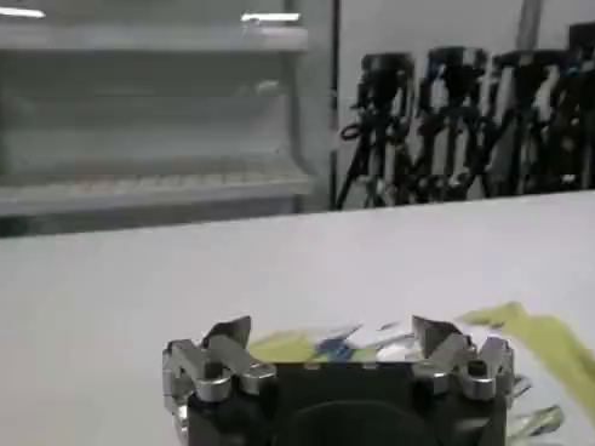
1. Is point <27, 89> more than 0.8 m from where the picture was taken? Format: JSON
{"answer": true}
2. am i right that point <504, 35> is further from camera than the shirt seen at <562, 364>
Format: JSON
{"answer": true}
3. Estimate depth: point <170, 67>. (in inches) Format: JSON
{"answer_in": 50.0}
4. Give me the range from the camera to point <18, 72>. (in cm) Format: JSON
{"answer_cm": 118.2}
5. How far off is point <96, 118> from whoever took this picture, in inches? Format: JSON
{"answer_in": 49.7}
